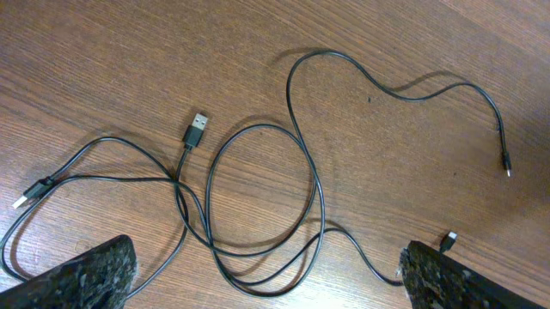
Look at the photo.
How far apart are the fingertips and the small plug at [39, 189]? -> 244 mm
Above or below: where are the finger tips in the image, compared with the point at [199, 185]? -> below
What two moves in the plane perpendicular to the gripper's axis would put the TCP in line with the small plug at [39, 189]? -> 201 mm left, 57 mm down
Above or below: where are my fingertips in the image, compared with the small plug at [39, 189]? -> below
